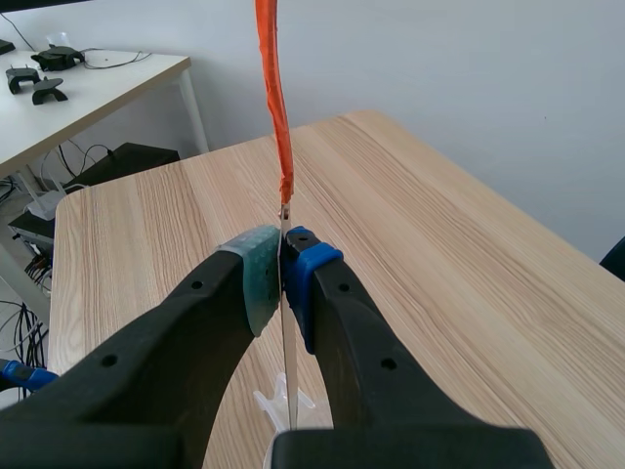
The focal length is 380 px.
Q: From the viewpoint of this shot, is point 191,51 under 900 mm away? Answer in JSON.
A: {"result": false}
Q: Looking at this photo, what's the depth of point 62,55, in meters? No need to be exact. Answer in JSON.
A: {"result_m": 1.15}
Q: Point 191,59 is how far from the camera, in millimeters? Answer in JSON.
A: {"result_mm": 1185}
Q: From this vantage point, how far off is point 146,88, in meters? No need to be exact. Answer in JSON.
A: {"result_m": 1.06}
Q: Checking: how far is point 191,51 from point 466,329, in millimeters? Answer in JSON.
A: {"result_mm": 1148}
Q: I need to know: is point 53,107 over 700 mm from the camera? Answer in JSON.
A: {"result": true}
